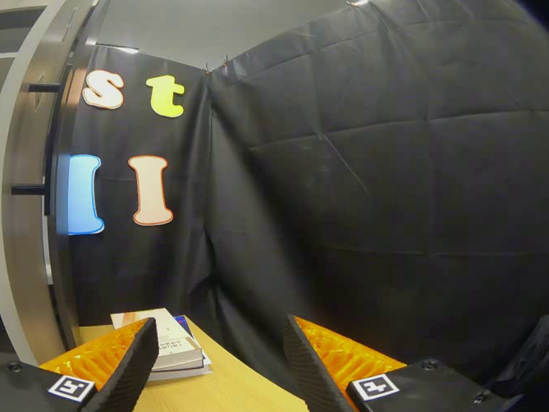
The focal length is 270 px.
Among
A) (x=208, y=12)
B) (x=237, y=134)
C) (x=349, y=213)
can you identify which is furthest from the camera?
(x=208, y=12)

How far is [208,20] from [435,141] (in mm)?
1906

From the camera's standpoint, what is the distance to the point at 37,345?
13.0 cm

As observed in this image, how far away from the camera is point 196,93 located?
113.7 cm

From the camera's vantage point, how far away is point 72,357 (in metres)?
0.070

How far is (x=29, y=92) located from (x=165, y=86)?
1.064m

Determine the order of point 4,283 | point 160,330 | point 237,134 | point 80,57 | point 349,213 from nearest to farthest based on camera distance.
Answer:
point 4,283 < point 80,57 < point 160,330 < point 349,213 < point 237,134

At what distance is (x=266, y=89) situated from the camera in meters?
0.925

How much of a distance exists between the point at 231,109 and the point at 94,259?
0.866 metres

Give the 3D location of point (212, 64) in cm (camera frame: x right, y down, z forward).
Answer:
(-32.4, -96.4, 131.6)

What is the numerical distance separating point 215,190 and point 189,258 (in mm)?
334

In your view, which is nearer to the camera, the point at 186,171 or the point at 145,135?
the point at 145,135

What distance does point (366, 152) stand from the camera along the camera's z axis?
0.694 metres

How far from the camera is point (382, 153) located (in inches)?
26.19

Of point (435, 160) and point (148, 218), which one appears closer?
point (435, 160)

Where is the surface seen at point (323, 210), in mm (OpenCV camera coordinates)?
(150, 15, 780)

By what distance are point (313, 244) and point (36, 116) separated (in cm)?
76.3

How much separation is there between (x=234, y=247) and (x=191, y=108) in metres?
0.752

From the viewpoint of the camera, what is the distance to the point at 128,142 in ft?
2.729

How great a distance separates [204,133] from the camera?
3.671 ft

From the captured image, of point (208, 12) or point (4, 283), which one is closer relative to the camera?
point (4, 283)

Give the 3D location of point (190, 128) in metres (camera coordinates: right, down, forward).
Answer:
(-0.369, -0.407, 1.099)

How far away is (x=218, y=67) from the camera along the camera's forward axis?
113.2cm
